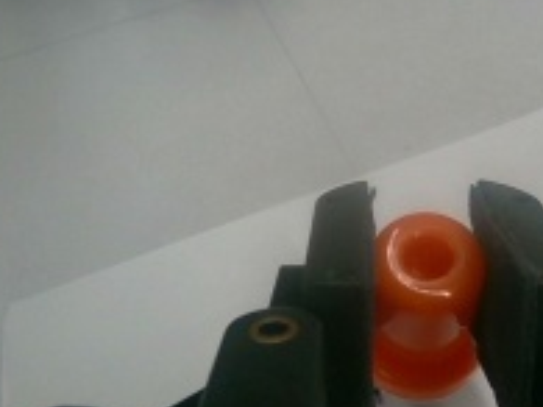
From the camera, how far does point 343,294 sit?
0.073 meters

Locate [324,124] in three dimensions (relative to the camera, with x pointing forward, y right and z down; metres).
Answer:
(0.172, 0.016, -0.023)

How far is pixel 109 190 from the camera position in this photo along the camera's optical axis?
17.2cm

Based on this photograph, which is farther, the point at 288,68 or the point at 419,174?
the point at 288,68

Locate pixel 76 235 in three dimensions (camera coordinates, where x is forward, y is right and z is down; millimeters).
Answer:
(164, -48, 8)

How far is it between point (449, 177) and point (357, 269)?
8.4 centimetres

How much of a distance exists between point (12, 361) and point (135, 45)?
11.0 centimetres

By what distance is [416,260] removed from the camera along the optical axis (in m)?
0.087

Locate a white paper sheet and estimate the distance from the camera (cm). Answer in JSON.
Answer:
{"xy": [199, 296], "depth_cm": 14.5}

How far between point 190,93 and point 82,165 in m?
0.038

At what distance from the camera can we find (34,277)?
158 mm

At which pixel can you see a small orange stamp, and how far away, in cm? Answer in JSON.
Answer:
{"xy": [424, 296], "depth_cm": 8.4}

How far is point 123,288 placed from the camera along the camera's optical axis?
0.150 metres

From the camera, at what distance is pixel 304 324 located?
7.1 cm

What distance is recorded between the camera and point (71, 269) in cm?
15.8

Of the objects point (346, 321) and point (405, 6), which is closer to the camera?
point (346, 321)

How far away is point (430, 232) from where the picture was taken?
0.281 ft

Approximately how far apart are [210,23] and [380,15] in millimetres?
58

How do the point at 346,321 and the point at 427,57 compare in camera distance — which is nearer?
the point at 346,321
